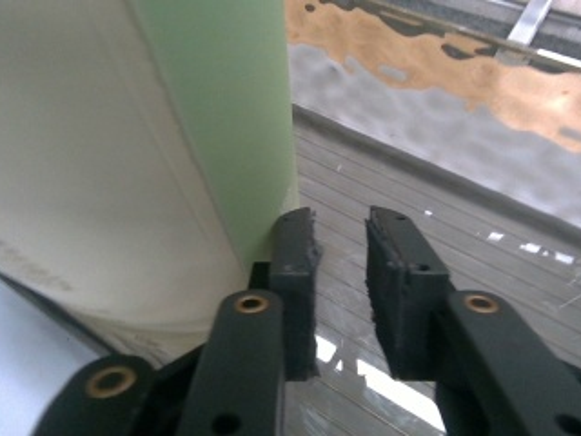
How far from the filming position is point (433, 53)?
0.504ft

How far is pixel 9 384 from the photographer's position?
0.539ft

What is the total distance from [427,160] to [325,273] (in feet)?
0.268

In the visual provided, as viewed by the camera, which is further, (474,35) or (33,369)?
(33,369)

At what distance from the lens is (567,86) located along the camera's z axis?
13.5 cm

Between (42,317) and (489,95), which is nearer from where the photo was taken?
(489,95)

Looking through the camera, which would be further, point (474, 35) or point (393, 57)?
point (393, 57)

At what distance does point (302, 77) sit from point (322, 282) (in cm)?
11.0

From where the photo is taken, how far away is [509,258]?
0.174 m

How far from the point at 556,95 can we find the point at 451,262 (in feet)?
0.257

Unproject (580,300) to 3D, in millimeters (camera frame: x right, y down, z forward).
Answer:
(124, 35, 163)

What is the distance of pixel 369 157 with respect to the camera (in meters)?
0.207

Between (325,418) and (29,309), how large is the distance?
0.138m

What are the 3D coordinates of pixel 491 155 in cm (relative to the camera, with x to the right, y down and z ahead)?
(9.2, -2.9, 17.7)

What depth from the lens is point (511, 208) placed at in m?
0.186

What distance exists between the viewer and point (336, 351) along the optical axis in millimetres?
160

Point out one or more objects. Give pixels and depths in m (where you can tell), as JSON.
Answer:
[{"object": "ribbed tray", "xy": [503, 273], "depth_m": 0.171}, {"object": "green bottle", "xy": [213, 109]}]

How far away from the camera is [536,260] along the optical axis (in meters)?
0.173
